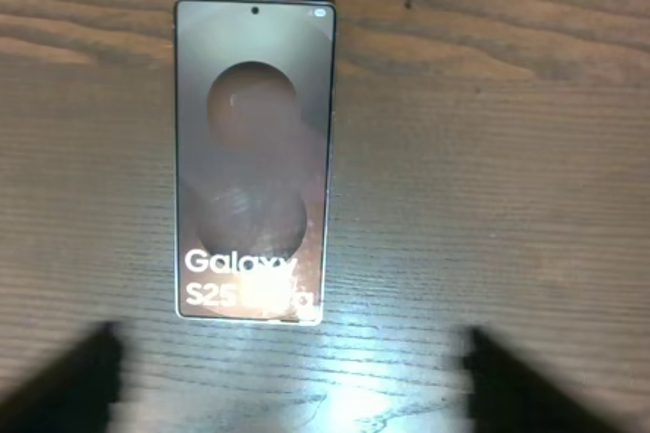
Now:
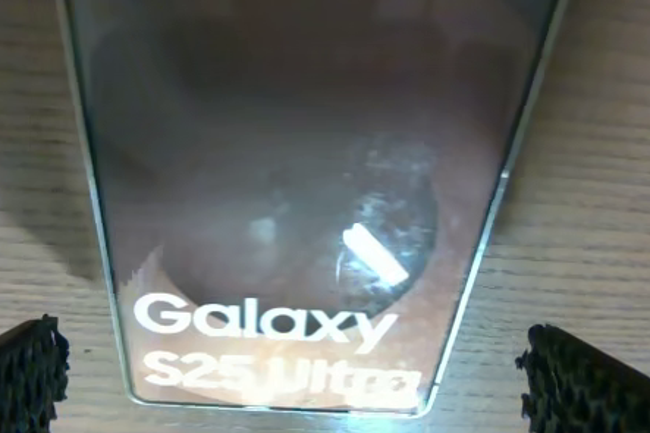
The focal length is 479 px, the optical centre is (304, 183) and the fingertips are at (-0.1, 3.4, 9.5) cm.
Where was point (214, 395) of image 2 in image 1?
[217, 310]
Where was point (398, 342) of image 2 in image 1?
[299, 275]
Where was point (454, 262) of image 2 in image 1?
[316, 230]
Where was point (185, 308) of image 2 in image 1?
[206, 257]
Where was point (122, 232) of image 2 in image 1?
[183, 215]
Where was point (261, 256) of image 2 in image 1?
[238, 230]
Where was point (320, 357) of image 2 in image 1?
[266, 284]
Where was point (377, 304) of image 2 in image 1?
[288, 253]
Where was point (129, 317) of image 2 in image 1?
[182, 263]
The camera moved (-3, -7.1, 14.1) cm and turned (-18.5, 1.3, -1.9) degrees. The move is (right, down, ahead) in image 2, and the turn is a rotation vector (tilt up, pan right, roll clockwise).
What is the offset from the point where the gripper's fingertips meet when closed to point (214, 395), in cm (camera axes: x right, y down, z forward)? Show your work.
Same point in image 1: (217, 310)
Lens distortion: small
Without the rotation = (217, 310) rotated by (18.5, -1.3, 1.9) degrees = (207, 150)
Shift in y = 150 - 395 = -245 px
Pixels from centre = 150 - 183 = -33 px
Depth = (focal length × move down - pixels from centre × move ahead) / shift = (479 × (-7.1) - (-33) × 14.1) / (-245) = (-3400.9 - (-465.3)) / (-245) = -2935.6 / (-245) = 12.0 cm
Right of the camera = (x - centre x) × depth / focal length = (214 - 304) × 12.0 / 479 = -2.3 cm
Down from the camera = (y - centre y) × depth / focal length = (395 - 183) × 12.0 / 479 = 5.3 cm
From the fingertips = (right, down, depth) - fingertips = (-2.3, 5.3, 12.0) - (-0.1, 3.4, 9.5) = (-2.2, 1.9, 2.5) cm
Between the fingers? no
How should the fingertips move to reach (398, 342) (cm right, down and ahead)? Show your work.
Same point in image 1: (299, 275)
Lens distortion: small
Without the rotation = (299, 275) rotated by (18.5, -1.3, 1.9) degrees = (288, 118)
Shift in y = 118 - 342 = -224 px
Pixels from centre = 118 - 183 = -65 px
Depth = (focal length × move down - pixels from centre × move ahead) / shift = (479 × (-7.1) - (-65) × 14.1) / (-224) = (-3400.9 - (-916.5)) / (-224) = -2484.4 / (-224) = 11.1 cm
Right of the camera = (x - centre x) × depth / focal length = (398 - 304) × 11.1 / 479 = 2.2 cm
Down from the camera = (y - centre y) × depth / focal length = (342 - 183) × 11.1 / 479 = 3.7 cm
From the fingertips = (right, down, depth) - fingertips = (2.2, 3.7, 11.1) - (-0.1, 3.4, 9.5) = (2.3, 0.3, 1.6) cm
Between the fingers? maybe
